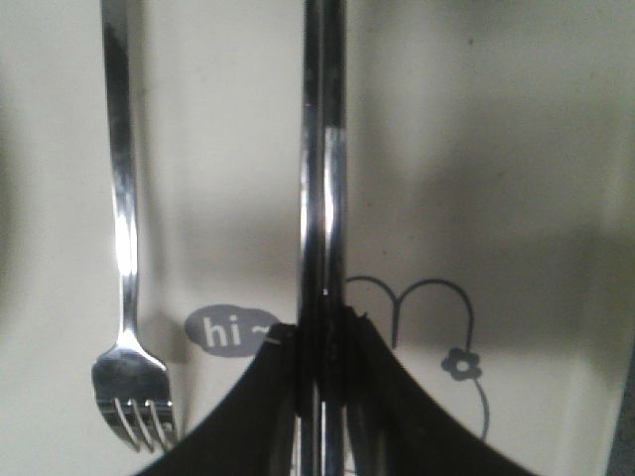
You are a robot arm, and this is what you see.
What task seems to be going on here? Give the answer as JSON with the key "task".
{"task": "picking up or placing a long, thin, shiny utensil"}

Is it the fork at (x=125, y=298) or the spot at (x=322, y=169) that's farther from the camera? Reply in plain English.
From the camera's viewpoint, the farther of the fork at (x=125, y=298) and the spot at (x=322, y=169) is the fork.

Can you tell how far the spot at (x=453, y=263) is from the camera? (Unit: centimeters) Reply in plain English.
Seen from the camera, the spot at (x=453, y=263) lies at a depth of 14.3 centimeters.

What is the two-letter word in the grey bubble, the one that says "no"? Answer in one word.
Hi

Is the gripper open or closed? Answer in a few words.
Closed, or nearly so

